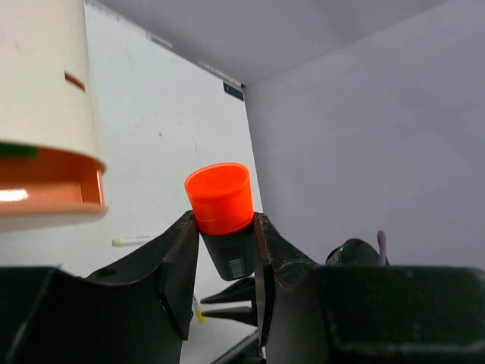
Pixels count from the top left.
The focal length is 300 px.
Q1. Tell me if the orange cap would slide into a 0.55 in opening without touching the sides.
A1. no

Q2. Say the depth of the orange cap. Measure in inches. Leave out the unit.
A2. 4.9

